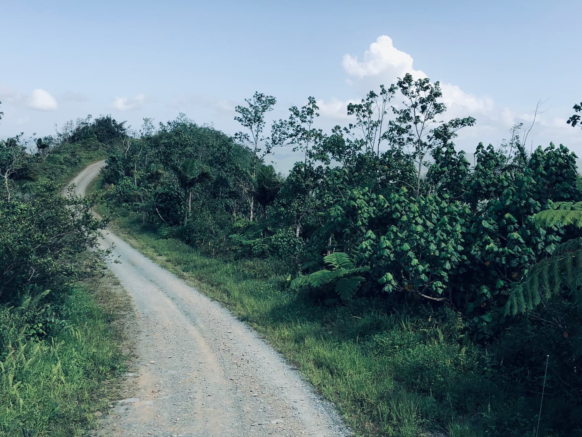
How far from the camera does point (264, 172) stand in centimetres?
2045

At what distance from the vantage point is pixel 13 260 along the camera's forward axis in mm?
8587

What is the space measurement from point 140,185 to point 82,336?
30.1 m

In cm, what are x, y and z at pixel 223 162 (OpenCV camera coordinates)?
(-433, -360, 2871)

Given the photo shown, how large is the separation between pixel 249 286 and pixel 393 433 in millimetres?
8415

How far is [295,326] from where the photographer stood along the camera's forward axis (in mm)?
10131

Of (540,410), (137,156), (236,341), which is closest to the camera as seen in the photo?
(540,410)

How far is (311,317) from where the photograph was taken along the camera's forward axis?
35.3ft

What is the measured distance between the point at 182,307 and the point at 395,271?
597 centimetres

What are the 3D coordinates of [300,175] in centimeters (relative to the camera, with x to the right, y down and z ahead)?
(36, -165, 1736)

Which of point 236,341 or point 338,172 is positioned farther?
point 338,172

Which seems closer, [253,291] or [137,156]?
[253,291]

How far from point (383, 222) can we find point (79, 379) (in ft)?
23.9

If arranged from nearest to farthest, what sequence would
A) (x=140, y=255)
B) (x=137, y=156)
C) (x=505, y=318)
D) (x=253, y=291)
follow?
(x=505, y=318), (x=253, y=291), (x=140, y=255), (x=137, y=156)

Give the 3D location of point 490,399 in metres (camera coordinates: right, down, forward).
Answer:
(2.77, 2.53, 6.45)

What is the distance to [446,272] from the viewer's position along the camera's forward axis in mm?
8880

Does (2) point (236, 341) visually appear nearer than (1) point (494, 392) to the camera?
No

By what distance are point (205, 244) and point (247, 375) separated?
13140 mm

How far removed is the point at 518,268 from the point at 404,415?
393 cm

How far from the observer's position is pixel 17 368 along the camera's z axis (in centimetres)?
704

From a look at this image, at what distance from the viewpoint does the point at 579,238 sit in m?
7.20

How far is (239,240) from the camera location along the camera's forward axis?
61.5ft

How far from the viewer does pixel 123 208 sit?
107 ft
